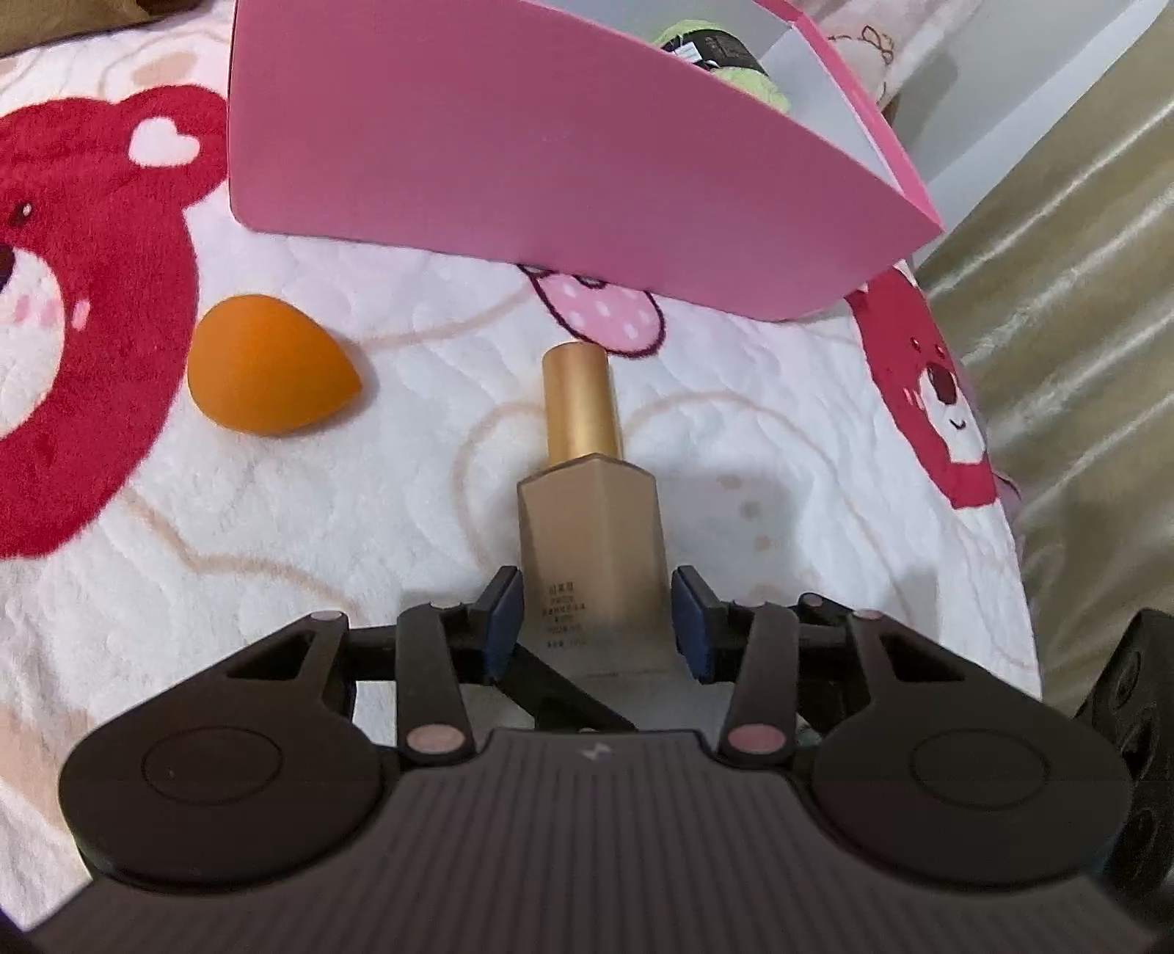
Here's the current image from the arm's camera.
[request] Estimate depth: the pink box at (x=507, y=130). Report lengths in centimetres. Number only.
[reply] 13.9
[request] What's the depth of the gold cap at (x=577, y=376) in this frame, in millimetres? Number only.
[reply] 173
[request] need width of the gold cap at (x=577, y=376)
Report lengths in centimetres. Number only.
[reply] 2.2
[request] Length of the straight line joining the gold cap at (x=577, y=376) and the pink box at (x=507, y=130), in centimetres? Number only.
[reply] 8.1
